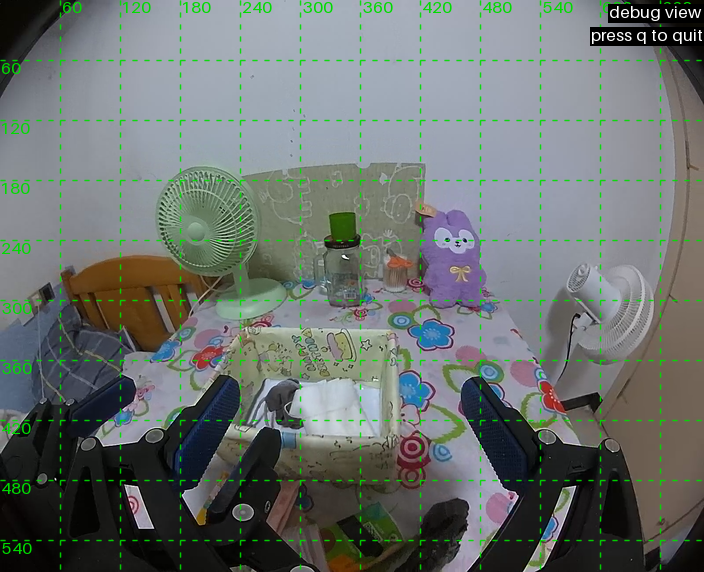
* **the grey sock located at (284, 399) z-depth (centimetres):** 28.1
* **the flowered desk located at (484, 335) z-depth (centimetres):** 44.3
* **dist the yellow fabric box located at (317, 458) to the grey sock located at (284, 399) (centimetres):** 9.3
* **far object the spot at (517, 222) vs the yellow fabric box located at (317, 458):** spot at (517, 222)
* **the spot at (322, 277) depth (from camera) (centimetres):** 69.0
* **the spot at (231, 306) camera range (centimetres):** 55.6
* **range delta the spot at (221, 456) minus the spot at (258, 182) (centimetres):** -34.5
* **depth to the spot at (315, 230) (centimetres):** 63.0
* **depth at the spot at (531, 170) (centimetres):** 50.2
